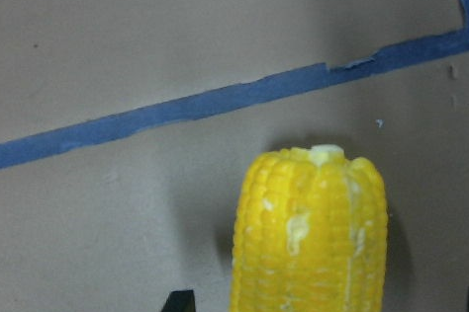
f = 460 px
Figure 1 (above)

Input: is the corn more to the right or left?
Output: Right
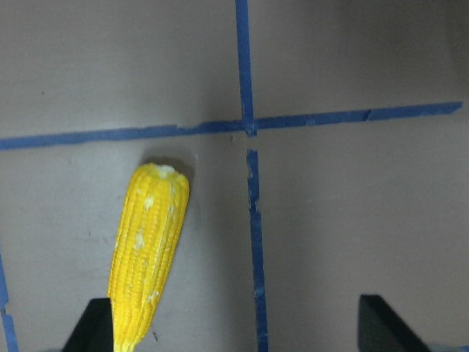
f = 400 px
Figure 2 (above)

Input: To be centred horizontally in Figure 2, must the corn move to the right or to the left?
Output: Right
